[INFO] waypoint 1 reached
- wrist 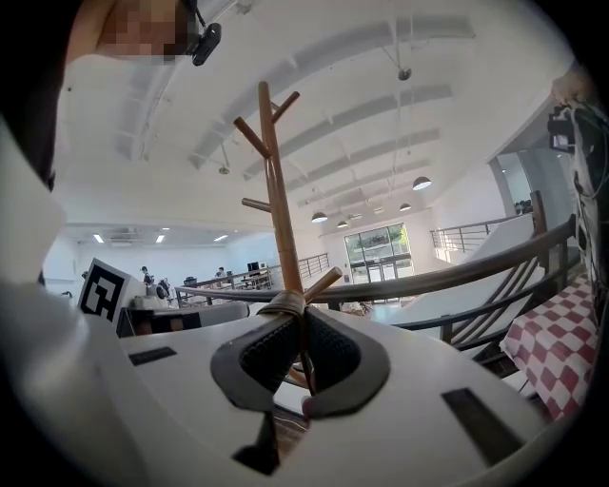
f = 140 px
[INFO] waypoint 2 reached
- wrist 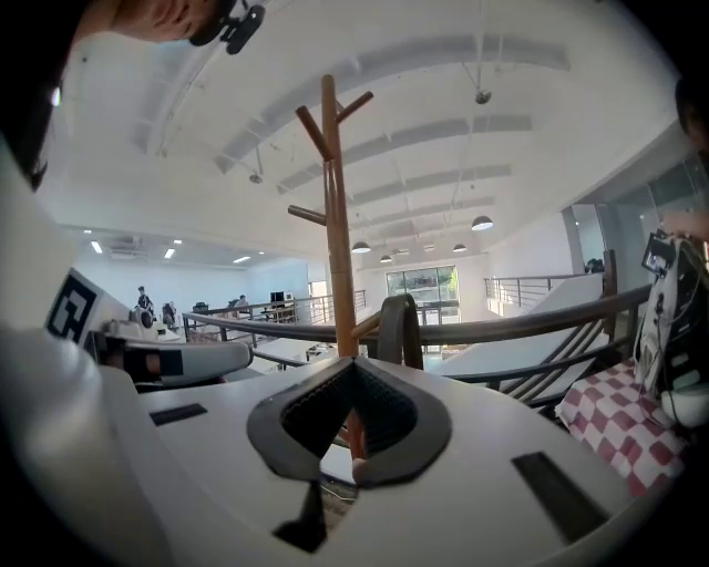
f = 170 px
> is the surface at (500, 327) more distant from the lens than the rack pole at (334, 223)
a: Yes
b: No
a
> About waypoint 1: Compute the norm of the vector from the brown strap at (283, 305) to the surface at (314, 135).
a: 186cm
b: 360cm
b
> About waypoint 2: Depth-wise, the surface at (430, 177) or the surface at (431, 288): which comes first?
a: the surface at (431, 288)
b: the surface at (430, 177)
b
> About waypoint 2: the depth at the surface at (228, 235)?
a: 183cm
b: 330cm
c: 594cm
b
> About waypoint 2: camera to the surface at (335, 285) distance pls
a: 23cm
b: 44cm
a
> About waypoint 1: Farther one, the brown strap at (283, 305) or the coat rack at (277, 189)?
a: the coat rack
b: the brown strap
a
